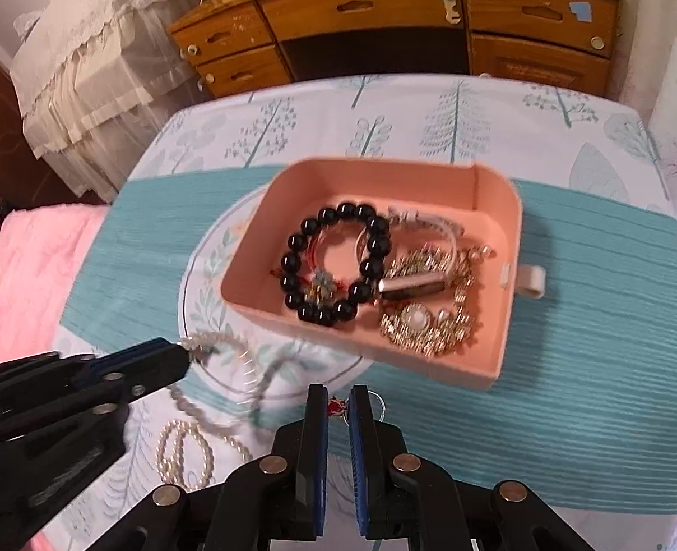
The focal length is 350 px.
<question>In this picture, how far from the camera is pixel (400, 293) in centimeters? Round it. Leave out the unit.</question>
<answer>21</answer>
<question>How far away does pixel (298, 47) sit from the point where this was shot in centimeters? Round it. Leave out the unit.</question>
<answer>79</answer>
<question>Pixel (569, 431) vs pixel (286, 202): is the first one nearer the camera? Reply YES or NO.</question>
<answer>YES.</answer>
